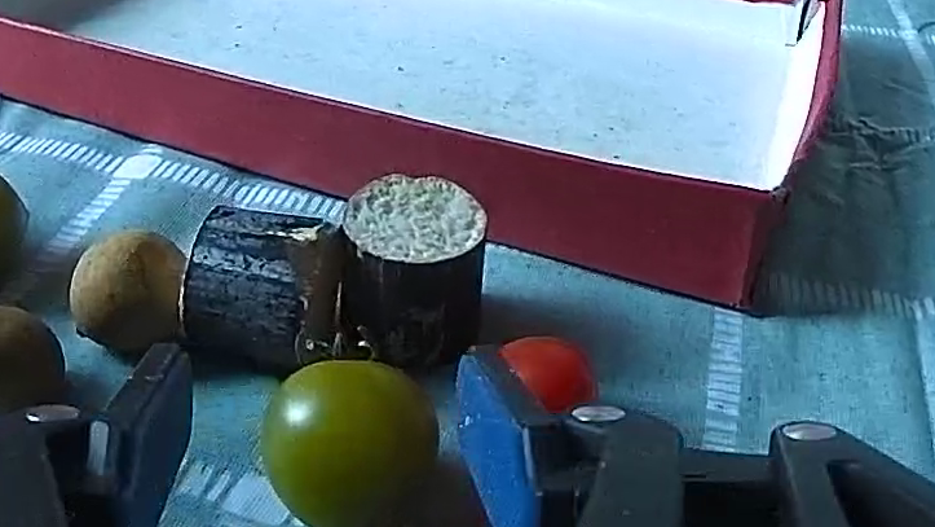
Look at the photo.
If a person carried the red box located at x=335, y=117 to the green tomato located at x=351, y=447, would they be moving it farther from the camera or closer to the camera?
closer
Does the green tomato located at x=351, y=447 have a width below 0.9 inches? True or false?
False
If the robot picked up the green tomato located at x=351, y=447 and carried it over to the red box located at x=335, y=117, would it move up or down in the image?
up
